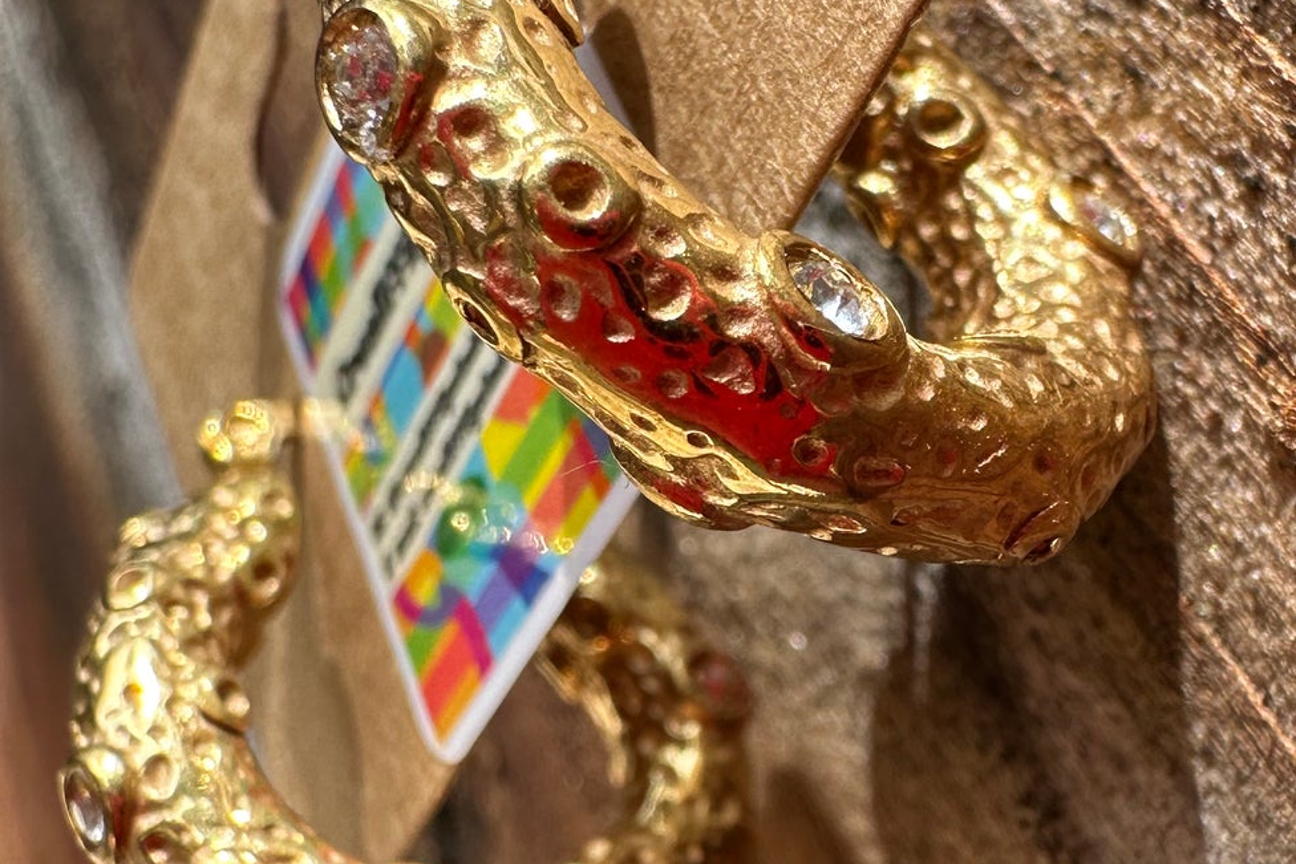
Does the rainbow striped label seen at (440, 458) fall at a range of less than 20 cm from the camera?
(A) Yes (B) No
(A)
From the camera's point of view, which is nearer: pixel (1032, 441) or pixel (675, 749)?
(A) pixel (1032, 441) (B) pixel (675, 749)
(A)
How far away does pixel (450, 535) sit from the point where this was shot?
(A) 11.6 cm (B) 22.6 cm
(A)
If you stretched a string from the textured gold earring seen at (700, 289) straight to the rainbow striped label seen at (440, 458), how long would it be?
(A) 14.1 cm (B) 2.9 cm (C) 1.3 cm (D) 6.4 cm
(B)
